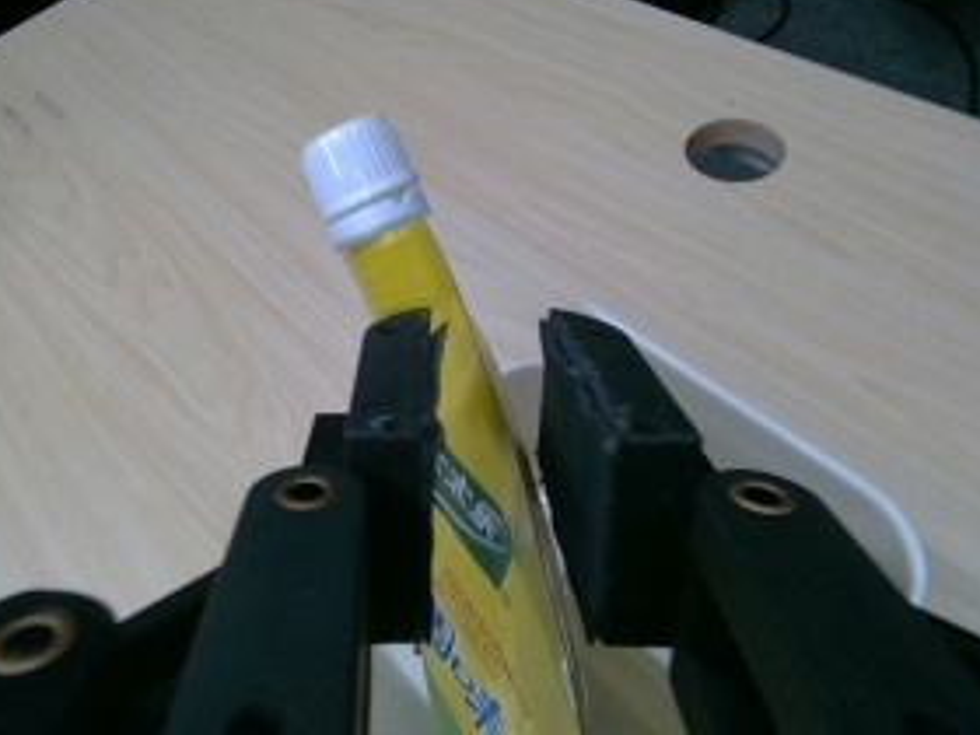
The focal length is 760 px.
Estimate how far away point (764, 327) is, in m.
0.33
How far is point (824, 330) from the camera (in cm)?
32.3
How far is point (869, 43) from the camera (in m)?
1.43
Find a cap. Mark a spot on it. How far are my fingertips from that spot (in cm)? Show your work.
Where the fingertips would meet: at (472, 359), depth ≈ 11.2 cm
Cap: at (358, 166), depth ≈ 13.0 cm
Forward = object depth - fingertip depth = 13.0 - 11.2 = 1.8 cm
Right of the fingertips ≈ -1.8 cm
Down from the fingertips ≈ -3.2 cm
Straight-line distance = √(forward² + right² + down²) = √(1.8² + (-1.8)² + (-3.2)²) = 4.1 cm
